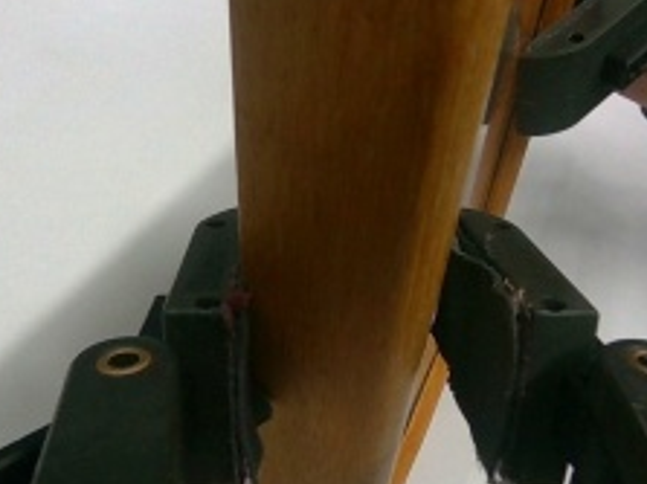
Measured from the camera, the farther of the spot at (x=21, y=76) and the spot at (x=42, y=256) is the spot at (x=21, y=76).
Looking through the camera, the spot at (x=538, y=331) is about 0.074 meters away.
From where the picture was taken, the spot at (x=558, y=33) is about 0.143 meters away.
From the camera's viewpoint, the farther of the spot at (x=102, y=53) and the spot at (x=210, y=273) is the spot at (x=102, y=53).
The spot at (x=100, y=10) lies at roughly 0.339 meters from the camera.
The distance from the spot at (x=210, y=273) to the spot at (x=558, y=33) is 0.103 meters.
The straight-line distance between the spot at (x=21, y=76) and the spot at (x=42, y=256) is 0.112 meters.
